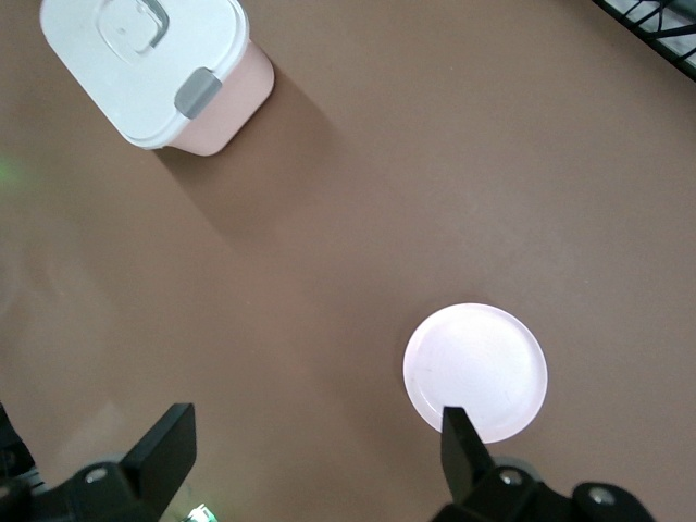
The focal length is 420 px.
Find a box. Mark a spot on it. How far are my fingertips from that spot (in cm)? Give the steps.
Where the fingertips would meet: pixel (322, 416), depth ≈ 16.4 cm
Box: pixel (153, 65), depth ≈ 57.9 cm
Ahead = object depth - fingertip depth = 57.9 - 16.4 = 41.5 cm
Right of the fingertips ≈ -26.2 cm
Down from the fingertips ≈ -33.3 cm
Straight-line distance = √(ahead² + right² + down²) = √(41.5² + (-26.2)² + (-33.3)²) = 59.3 cm
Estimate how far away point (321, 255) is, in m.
0.649
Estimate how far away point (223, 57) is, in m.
0.547
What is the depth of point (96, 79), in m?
0.608
